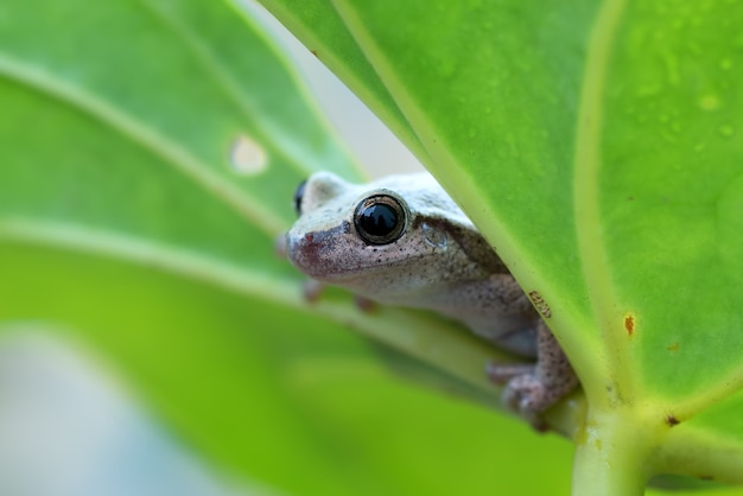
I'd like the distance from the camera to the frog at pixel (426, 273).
Roughly 10.0 cm.
